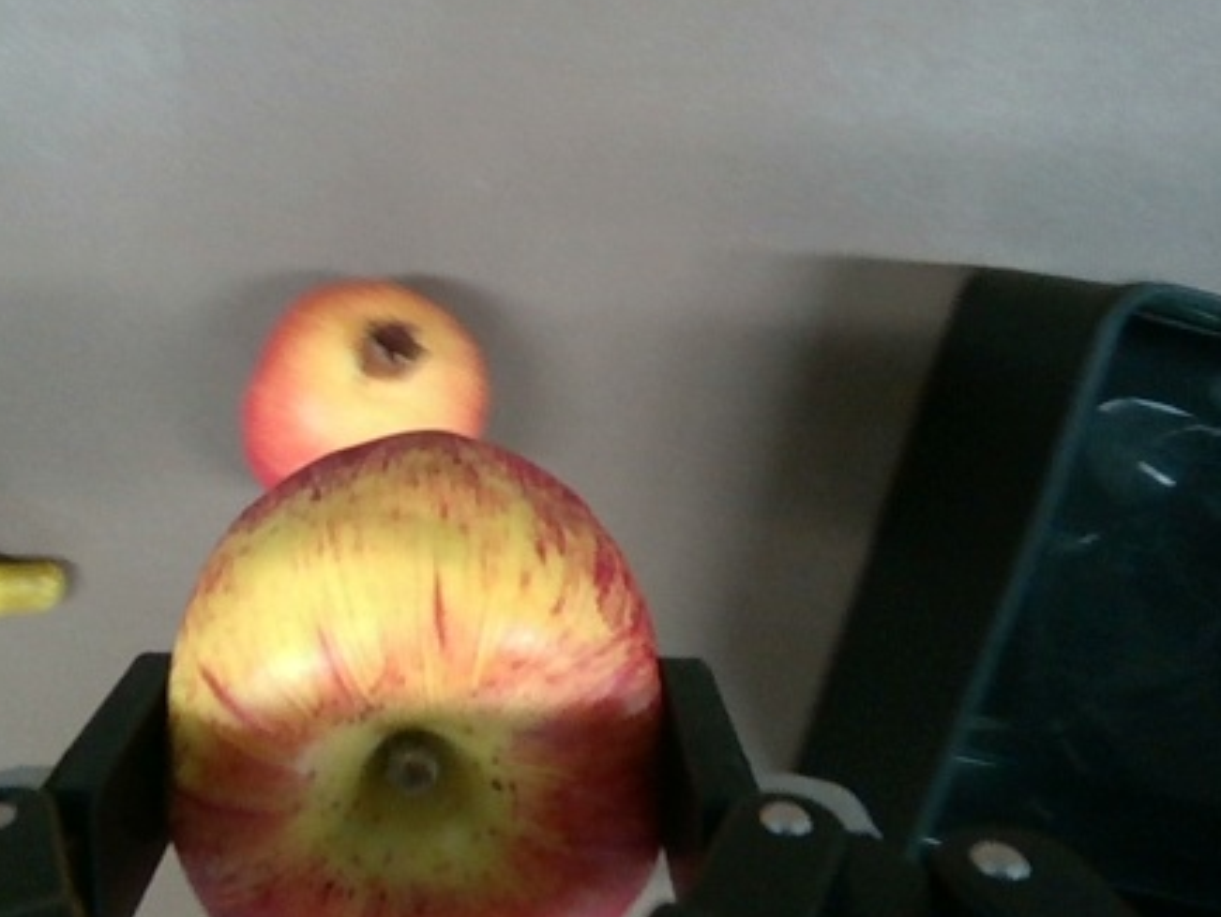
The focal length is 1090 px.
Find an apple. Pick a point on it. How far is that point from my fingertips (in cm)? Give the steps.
Where the fingertips would meet: pixel (418, 739), depth: about 16.4 cm
Apple: pixel (412, 701), depth: about 13.0 cm
Ahead = object depth - fingertip depth = 13.0 - 16.4 = -3.4 cm
Right of the fingertips: about 0.1 cm
Down from the fingertips: about -1.8 cm
Total distance = sqrt(ahead^2 + right^2 + down^2) = sqrt((-3.4)^2 + 0.1^2 + (-1.8)^2) = 3.8 cm
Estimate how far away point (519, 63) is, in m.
0.36
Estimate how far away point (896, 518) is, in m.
0.38
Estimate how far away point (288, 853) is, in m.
0.13
